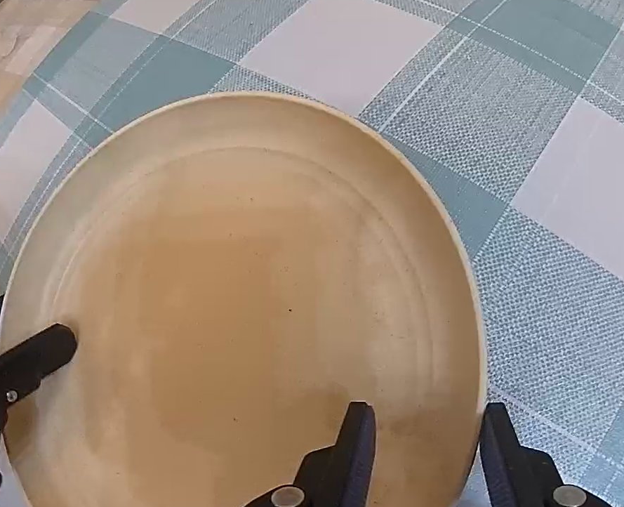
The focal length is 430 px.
1. Figure out the depth difference between pixel <561, 90> and the closer pixel <411, 389>
[m] Number only.
0.041
2. Find the depth of the plate @ <244, 338>. [m] Number only.
0.166
3. Depth estimate for pixel <260, 348>, please. [m] Number only.
0.162
4. Pixel <95, 97> closer than pixel <288, 137>? Return a boolean.
False
